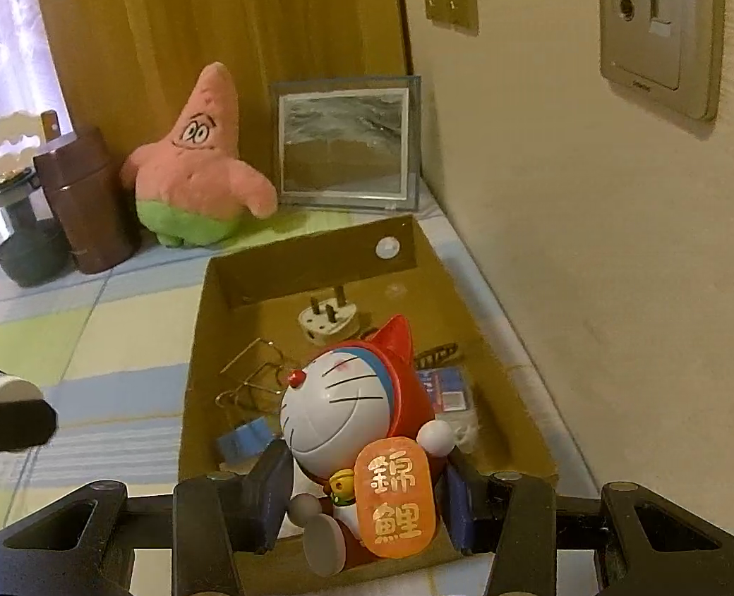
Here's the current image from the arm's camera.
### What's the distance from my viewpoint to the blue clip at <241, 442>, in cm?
Roughly 36.8 centimeters from the viewpoint.

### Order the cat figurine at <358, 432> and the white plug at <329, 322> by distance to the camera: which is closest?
It looks like the cat figurine is nearer.

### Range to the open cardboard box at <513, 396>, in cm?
Approximately 31.9 centimeters.

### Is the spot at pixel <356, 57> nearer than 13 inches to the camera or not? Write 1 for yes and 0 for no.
0

